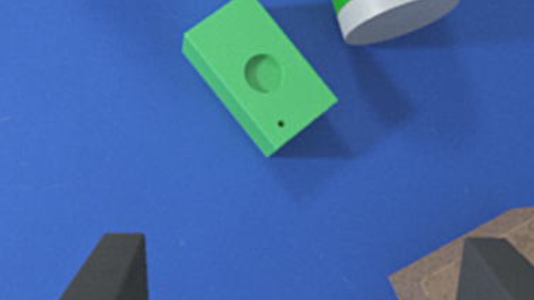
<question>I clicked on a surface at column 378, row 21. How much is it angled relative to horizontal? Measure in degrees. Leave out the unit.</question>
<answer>90</answer>
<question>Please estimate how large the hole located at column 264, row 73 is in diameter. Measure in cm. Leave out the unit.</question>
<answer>2.4</answer>
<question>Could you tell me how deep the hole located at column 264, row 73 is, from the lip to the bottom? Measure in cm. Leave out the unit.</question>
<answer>0.4</answer>
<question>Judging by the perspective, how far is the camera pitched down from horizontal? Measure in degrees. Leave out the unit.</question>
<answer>75</answer>
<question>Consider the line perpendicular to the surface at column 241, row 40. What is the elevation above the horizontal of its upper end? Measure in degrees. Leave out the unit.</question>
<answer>90</answer>
